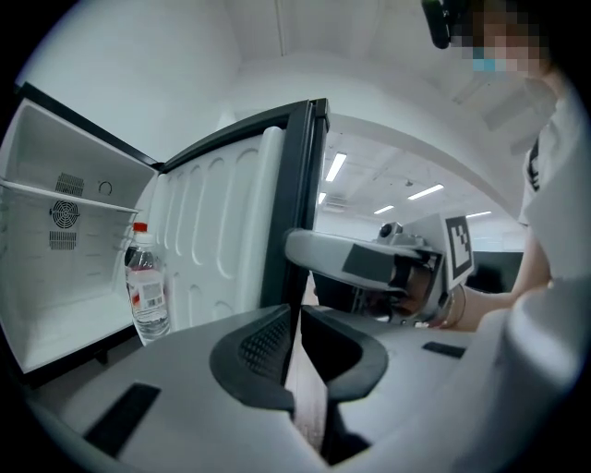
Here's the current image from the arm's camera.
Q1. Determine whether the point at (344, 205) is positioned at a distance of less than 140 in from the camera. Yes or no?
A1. no

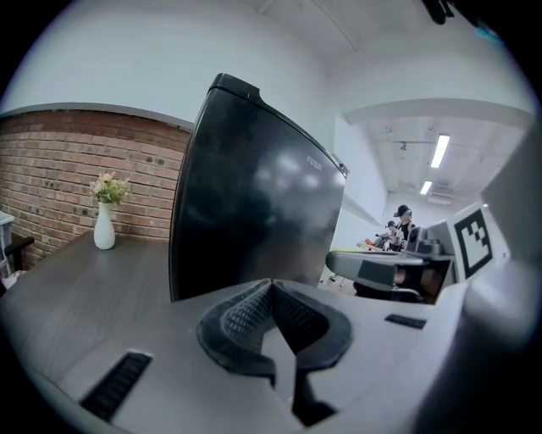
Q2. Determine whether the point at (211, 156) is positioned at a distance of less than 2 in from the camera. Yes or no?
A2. no

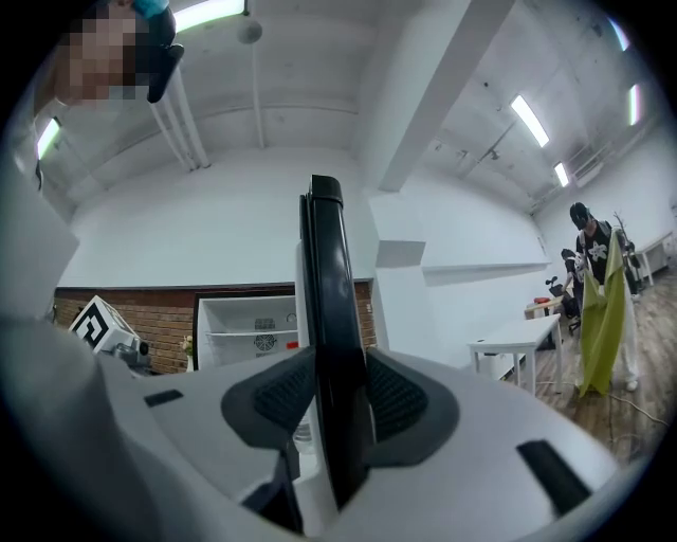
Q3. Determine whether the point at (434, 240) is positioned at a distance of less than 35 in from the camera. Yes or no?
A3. no

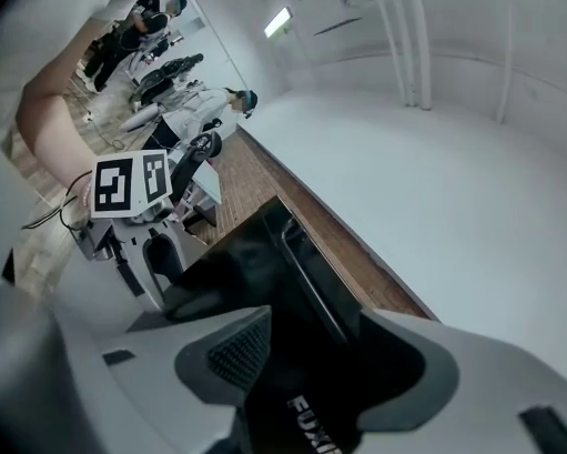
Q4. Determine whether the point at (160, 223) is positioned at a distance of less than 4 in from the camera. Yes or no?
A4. no

